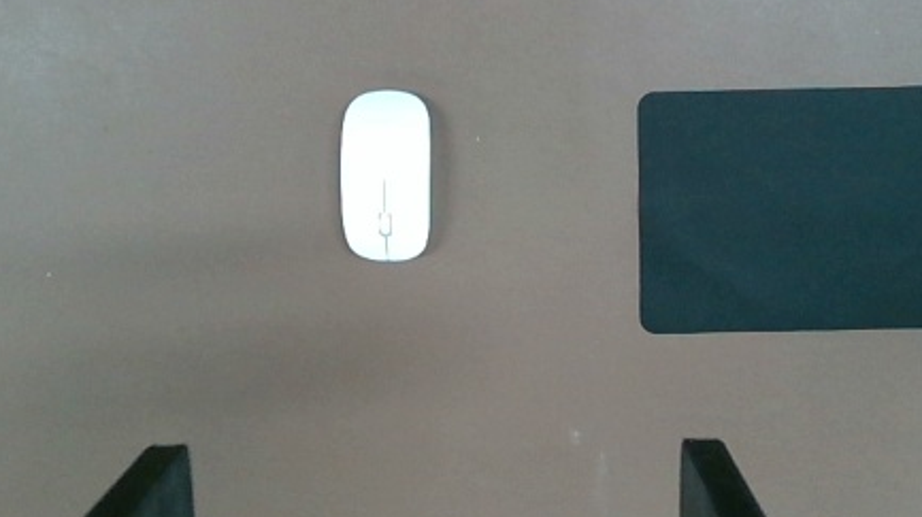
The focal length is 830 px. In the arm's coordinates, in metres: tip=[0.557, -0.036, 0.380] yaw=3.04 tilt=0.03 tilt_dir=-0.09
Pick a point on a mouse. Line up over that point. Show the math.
Mouse: pixel (388, 141)
Where the gripper would land: (495, 187)
Gap right in the picture ≈ -0.069 m
Gap up in the picture ≈ 0.032 m
Picture right, in the arm's axes = (cos(yaw), sin(yaw)) = (cos(3.04), sin(3.04)) = (-0.995, 0.101)
Picture up, in the arm's axes = (-sin(yaw), cos(yaw)) = (-0.101, -0.995)
Move = gap right * picture right + gap up * picture up = -0.069 * (-0.995, 0.101) + 0.032 * (-0.101, -0.995) = (0.065, -0.039) m
Goal = tip + move = (0.557, -0.036) + (0.065, -0.039) = (0.622, -0.075) m
Distance to move = sqrt(0.065^2 + (-0.039)^2) = 0.076 m
Lined up before the move (within 0.02 m)? 0.076 >= 0.02, so no
